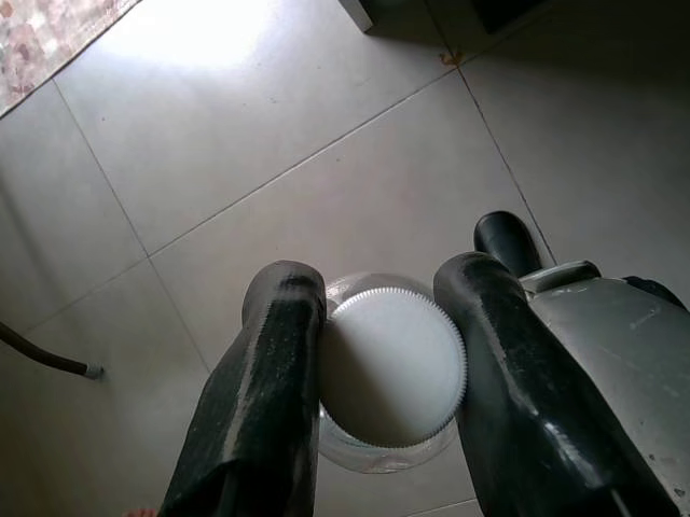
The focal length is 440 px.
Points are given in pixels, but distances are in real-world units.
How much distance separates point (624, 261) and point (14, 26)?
1036 mm

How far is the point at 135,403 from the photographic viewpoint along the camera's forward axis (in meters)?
0.845

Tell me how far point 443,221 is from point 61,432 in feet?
2.959

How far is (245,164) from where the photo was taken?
68.1cm

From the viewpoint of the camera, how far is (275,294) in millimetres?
77

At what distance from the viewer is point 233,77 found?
0.659m

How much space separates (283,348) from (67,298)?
0.947 meters

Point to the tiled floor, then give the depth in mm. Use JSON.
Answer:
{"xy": [323, 184], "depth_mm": 652}

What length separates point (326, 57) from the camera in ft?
2.029

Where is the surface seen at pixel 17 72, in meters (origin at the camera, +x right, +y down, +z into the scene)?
(-0.581, -0.333, 0.763)

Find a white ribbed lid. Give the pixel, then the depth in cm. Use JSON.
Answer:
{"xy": [394, 367], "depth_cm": 7.7}

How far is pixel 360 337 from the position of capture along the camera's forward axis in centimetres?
7.8

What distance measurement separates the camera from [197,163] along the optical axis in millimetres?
702

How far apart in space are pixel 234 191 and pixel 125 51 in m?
0.291

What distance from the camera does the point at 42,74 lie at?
750 millimetres

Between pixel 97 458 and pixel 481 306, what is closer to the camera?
pixel 481 306

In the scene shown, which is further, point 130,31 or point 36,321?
point 36,321

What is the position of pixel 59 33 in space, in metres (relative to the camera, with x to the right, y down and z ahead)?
(-0.482, -0.382, 0.724)

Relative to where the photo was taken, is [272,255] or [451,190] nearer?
[451,190]
